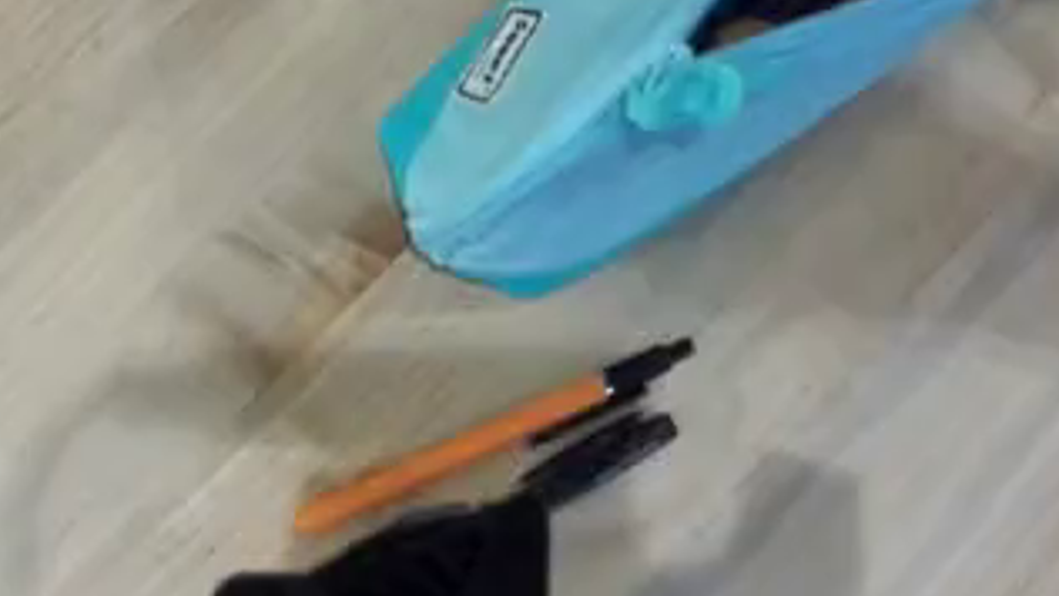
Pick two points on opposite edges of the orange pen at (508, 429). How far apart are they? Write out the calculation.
True size ≈ 14.5 cm
Endpoints: (297, 524), (692, 348)
Size in the image = sqrt((692 - 297)^2 + (524 - 348)^2) = 432 px
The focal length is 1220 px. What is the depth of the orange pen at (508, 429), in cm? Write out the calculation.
Depth = focal length * true size / size in the image = 1220 * 14.5 / 432 = 40.9 cm
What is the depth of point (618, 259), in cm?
42.0
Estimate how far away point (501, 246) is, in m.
0.366
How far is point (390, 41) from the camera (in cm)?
41.1
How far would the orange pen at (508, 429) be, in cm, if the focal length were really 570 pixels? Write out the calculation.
Depth = focal length * true size / size in the image = 570 * 14.5 / 432 = 19.1 cm
